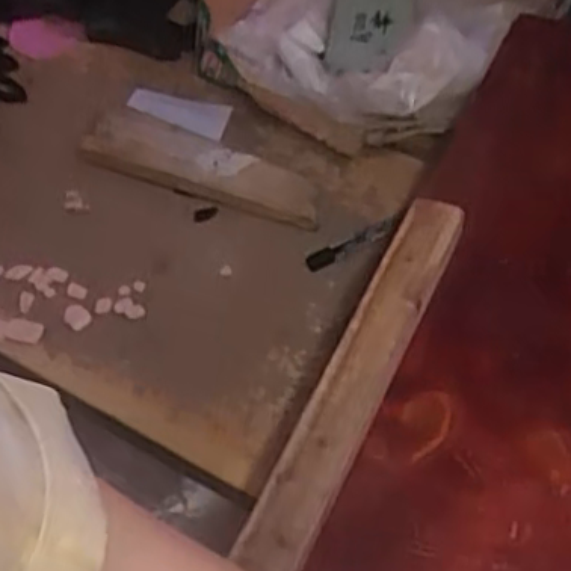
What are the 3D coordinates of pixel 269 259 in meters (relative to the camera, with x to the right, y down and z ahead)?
(-0.014, -0.023, 0.818)

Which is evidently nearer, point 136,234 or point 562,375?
point 562,375

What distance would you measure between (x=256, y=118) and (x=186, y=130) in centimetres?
7.0

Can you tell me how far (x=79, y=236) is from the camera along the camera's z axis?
2.778 feet

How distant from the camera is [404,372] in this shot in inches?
21.98

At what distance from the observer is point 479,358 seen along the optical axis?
566mm

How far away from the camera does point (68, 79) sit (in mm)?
950

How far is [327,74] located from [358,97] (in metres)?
0.065

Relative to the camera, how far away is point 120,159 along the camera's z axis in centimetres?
87.6

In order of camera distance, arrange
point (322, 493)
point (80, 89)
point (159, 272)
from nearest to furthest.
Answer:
point (322, 493) < point (159, 272) < point (80, 89)

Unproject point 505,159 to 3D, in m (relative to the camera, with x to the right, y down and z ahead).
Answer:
(0.173, -0.099, 0.749)

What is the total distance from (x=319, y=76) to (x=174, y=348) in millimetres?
323

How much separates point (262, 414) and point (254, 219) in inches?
7.80

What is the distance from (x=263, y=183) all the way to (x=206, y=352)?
17.8 centimetres

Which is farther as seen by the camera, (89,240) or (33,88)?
(33,88)

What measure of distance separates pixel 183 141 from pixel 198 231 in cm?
9.6

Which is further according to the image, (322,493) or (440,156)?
(440,156)

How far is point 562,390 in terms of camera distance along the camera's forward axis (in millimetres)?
548

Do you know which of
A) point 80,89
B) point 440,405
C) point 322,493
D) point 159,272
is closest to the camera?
point 322,493

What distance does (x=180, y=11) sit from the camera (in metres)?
0.984

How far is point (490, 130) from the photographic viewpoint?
0.776 meters

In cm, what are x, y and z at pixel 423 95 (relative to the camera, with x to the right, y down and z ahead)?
(11.9, -16.3, 81.4)

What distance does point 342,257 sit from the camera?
0.808 metres
